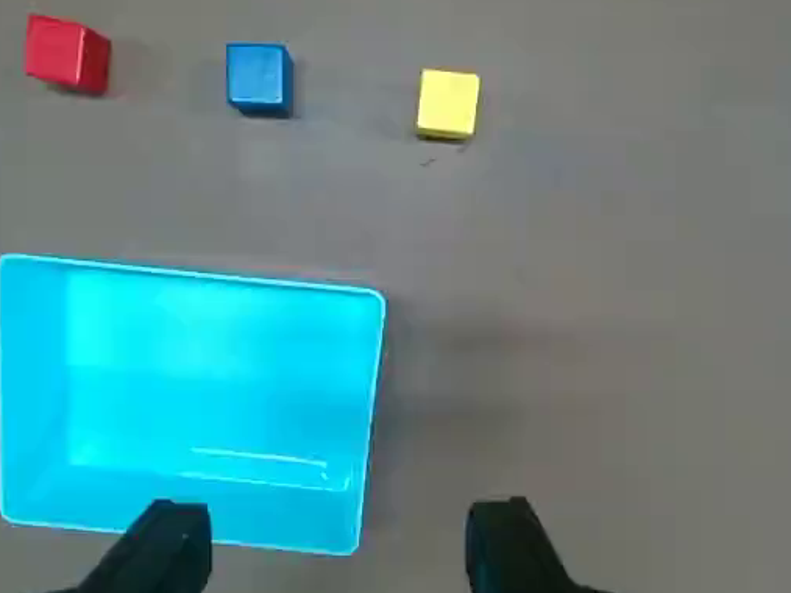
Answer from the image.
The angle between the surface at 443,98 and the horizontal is 1 deg.
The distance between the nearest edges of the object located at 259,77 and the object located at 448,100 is 4.3 inches.
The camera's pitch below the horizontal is 81 deg.
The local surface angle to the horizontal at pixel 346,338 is 1 deg.
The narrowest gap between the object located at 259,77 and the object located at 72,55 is 4.5 inches.
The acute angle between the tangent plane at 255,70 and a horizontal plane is 2 deg.
